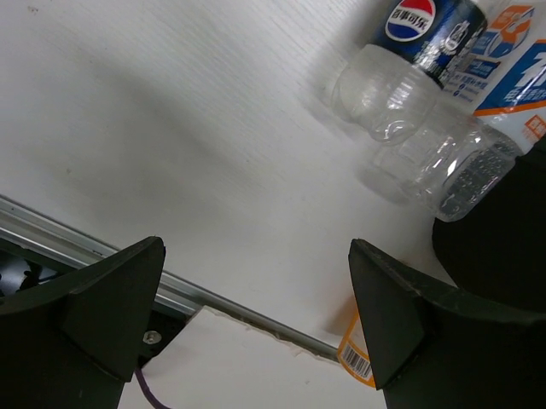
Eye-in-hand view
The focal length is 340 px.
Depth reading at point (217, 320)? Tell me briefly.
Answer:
Around 35 cm.
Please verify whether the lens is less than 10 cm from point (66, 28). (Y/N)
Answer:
N
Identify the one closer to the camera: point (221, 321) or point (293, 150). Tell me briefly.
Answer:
It looks like point (293, 150) is nearer.
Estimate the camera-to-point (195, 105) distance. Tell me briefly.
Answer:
Point (195, 105) sits about 24 cm away.
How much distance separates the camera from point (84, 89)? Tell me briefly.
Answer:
That's 22 cm.
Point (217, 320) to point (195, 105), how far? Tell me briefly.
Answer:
Approximately 22 cm.
